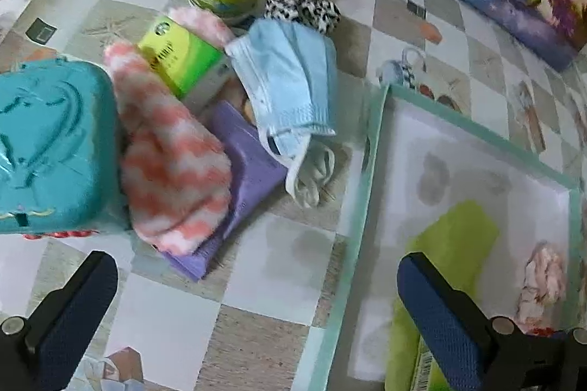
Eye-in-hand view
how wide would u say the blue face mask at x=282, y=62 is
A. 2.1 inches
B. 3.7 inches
A

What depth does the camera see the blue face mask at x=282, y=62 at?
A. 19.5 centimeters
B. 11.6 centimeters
A

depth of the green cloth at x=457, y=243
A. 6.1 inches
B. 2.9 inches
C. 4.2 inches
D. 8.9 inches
D

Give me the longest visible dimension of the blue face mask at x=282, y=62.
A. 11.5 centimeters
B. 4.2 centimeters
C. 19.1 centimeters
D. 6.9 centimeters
A

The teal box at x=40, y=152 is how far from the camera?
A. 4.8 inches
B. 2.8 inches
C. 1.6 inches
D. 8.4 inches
A

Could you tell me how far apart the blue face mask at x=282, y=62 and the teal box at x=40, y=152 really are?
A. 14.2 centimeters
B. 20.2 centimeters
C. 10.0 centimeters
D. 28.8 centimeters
A

